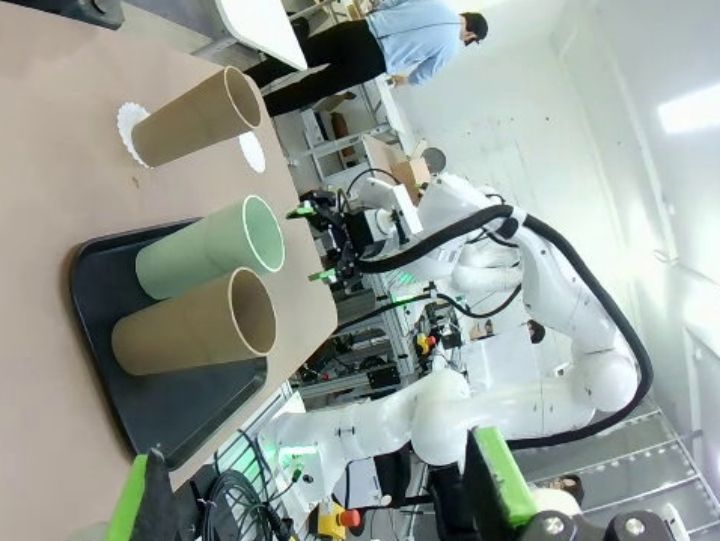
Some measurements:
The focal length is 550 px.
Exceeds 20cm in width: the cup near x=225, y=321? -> No
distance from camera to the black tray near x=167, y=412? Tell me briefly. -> Relative to the camera, the black tray near x=167, y=412 sits at a depth of 61cm.
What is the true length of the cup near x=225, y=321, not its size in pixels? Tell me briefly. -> The maximum extent of the cup near x=225, y=321 is roughly 17cm.
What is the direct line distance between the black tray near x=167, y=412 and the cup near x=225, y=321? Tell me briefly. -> The real-world distance between the black tray near x=167, y=412 and the cup near x=225, y=321 is approximately 19cm.
